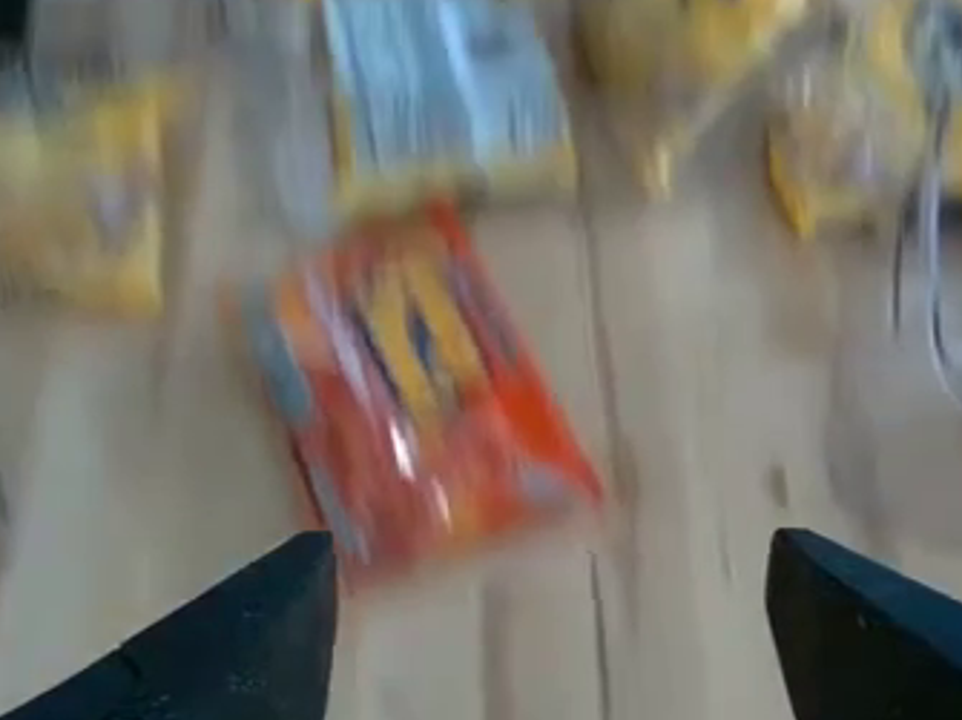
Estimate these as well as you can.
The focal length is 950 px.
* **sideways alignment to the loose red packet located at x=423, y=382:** left 3.5 cm
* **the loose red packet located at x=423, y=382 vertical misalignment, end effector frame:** down 5.6 cm
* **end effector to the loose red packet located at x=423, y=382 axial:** 24.6 cm
